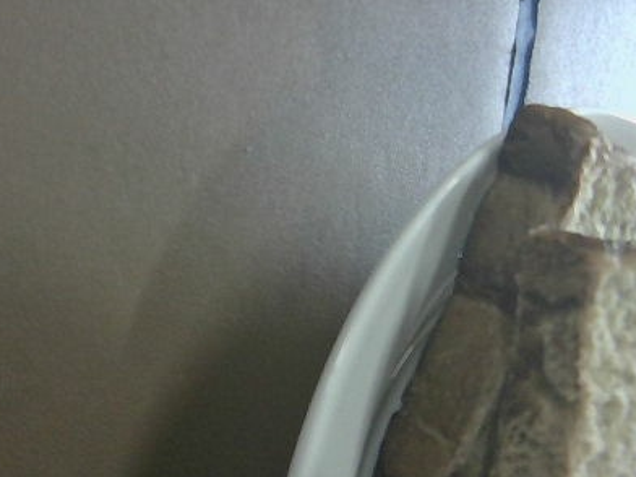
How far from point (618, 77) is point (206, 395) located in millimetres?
184

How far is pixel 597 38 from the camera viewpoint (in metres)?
0.248

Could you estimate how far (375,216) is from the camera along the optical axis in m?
0.180

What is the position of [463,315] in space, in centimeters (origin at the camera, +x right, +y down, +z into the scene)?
(2.9, 1.5, 15.4)

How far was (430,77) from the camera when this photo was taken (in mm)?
192

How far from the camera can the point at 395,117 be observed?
7.22 inches

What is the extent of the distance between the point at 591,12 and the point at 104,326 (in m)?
0.187

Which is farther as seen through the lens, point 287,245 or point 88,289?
point 287,245

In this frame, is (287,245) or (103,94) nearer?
(103,94)

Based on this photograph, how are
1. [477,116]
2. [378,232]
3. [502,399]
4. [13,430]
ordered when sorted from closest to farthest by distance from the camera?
[13,430]
[502,399]
[378,232]
[477,116]

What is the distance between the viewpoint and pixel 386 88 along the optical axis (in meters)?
0.181

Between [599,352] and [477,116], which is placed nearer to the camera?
[599,352]

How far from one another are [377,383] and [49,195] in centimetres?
6.9

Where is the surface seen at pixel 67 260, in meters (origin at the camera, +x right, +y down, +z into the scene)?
(-0.043, 0.004, 0.128)

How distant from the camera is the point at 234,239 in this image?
152 millimetres

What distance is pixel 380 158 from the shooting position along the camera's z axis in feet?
0.593

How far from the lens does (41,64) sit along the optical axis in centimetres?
12.2

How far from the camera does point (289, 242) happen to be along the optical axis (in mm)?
162

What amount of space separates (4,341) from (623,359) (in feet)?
0.355

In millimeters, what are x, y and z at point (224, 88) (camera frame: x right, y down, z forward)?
(-18, -30, 148)

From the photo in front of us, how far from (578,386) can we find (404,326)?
0.106ft

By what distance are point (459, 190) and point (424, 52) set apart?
0.053 m

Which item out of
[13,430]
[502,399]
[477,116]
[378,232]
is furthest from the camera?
[477,116]
